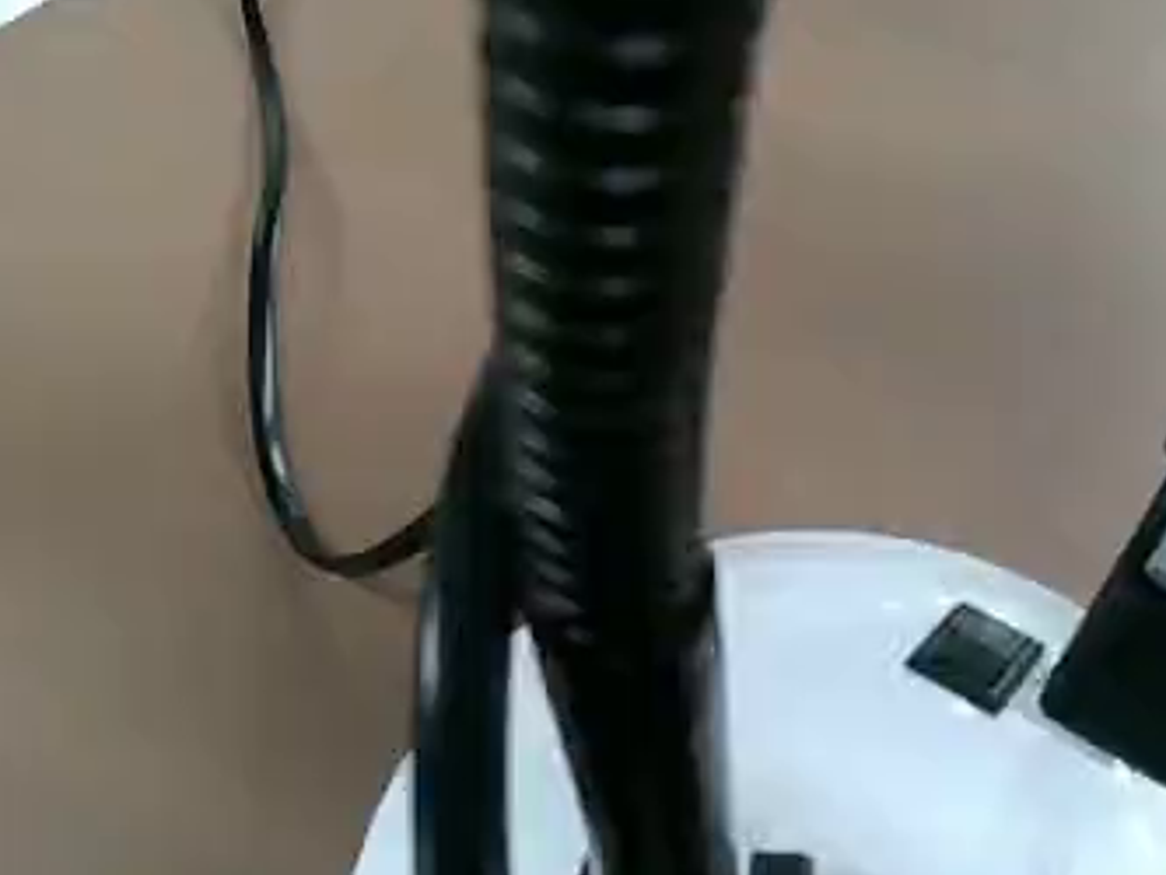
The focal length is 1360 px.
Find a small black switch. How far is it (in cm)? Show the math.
Location: (975, 659)
Opposite edges: (932, 631), (1020, 681)
Size in the image = √((1020 − 932)² + (681 − 631)²) = 101 px
Actual size ≈ 1.7 cm
Depth = focal length × actual size / size in the image = 1360 × 1.7 / 101 = 22.9 cm
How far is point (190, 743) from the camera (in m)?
0.220
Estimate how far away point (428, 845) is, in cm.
7.7
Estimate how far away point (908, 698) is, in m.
0.221
